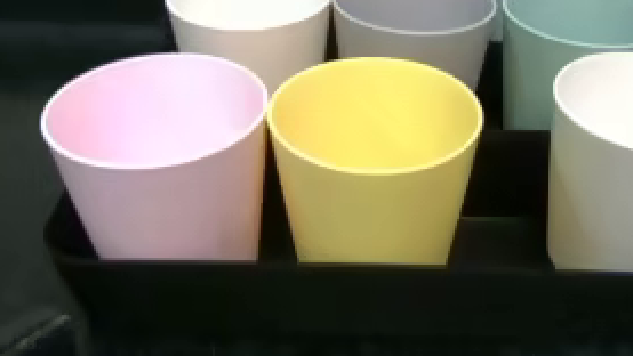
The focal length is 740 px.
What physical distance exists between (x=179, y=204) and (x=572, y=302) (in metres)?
0.141

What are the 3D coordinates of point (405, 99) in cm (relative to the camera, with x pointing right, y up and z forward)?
(3.5, 3.1, 28.4)

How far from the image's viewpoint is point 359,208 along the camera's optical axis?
247 millimetres

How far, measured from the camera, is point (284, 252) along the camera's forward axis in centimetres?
31.4

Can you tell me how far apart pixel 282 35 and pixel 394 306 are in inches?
5.12

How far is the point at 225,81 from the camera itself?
0.937 ft

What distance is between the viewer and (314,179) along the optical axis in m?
0.246

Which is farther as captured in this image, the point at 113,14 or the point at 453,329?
the point at 113,14

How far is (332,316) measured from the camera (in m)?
0.275

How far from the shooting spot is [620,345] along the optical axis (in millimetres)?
271

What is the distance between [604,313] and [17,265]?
239 millimetres

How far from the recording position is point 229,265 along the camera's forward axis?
0.851 ft

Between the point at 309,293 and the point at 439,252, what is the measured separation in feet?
0.165

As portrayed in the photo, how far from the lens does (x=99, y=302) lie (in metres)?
0.277

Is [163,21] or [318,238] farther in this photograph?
[163,21]

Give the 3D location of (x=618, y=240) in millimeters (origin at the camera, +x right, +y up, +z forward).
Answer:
(108, -23, 256)

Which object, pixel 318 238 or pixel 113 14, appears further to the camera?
pixel 113 14
